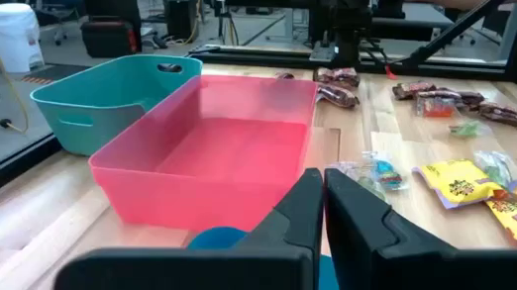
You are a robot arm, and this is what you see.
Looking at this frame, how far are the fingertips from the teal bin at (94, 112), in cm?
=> 33.1 cm
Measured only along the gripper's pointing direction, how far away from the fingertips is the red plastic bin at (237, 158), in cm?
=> 26.9 cm
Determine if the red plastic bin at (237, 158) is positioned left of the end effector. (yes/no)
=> yes
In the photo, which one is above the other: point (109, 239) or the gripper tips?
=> the gripper tips
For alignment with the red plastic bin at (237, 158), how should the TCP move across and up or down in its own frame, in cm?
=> 8.2 cm to the left; 12.1 cm down
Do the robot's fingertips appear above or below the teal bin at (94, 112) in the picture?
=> below
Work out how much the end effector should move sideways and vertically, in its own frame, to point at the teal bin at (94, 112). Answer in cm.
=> 22.9 cm to the left; 4.9 cm down
